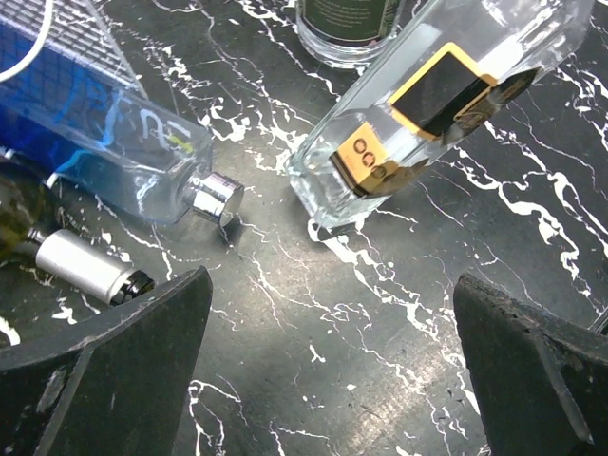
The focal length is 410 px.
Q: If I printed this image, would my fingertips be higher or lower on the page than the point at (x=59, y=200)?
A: lower
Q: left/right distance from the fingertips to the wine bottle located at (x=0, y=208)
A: 0.207 metres to the left
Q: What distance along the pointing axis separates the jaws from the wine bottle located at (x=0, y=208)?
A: approx. 0.091 metres
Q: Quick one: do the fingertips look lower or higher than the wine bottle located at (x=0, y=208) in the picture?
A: lower
